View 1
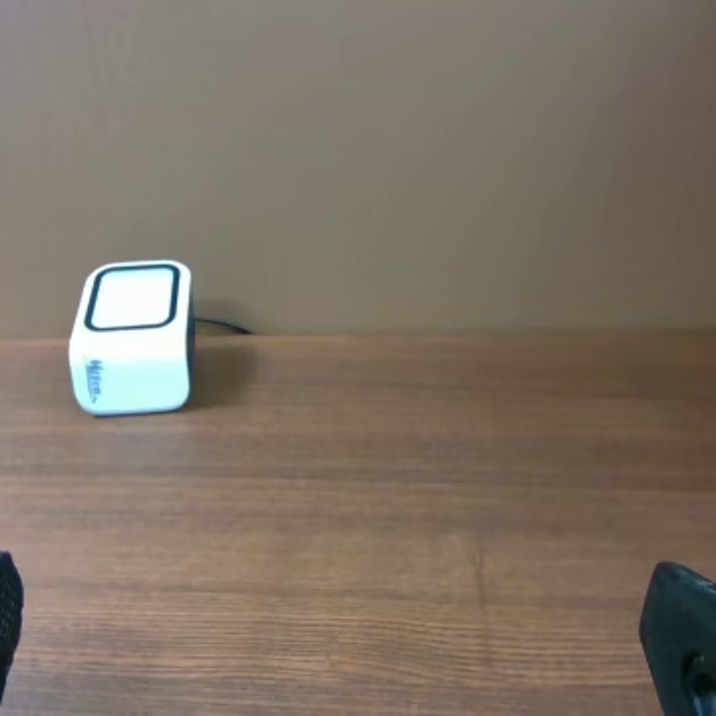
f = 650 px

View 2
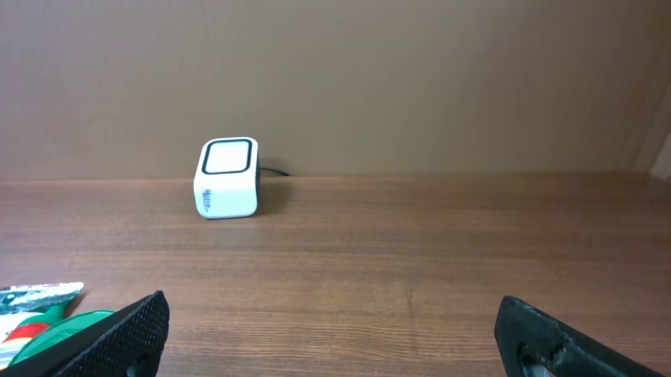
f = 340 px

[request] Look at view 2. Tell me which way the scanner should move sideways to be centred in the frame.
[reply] right
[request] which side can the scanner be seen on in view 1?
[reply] left
